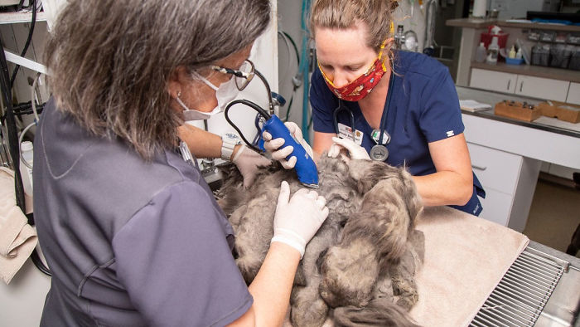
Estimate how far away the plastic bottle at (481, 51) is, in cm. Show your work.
Edges: (482, 42), (480, 61)
Physical size ≈ 18.4 cm
Apparent size = √((482 - 480)² + (61 - 42)²) = 19 px
Focal length ≈ 400 px
Depth = focal length · physical size / apparent size = 400 · 18.4 / 19 = 387.4 cm
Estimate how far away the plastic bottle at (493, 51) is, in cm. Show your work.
Edges: (495, 35), (491, 63)
Physical size ≈ 25.6 cm
Apparent size = √((495 - 491)² + (63 - 35)²) = 28 px
Depth = focal length · physical size / apparent size = 400 · 25.6 / 28 = 365.7 cm
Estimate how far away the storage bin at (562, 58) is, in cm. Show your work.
Edges: (562, 44), (562, 68)
Physical size ≈ 20.2 cm
Apparent size = 68 - 44 = 24 px
Depth = focal length · physical size / apparent size = 400 · 20.2 / 24 = 336.7 cm
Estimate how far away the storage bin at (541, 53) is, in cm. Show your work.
Edges: (540, 43), (540, 66)
Physical size ≈ 19.4 cm
Apparent size = 66 - 43 = 23 px
Depth = focal length · physical size / apparent size = 400 · 19.4 / 23 = 337.4 cm
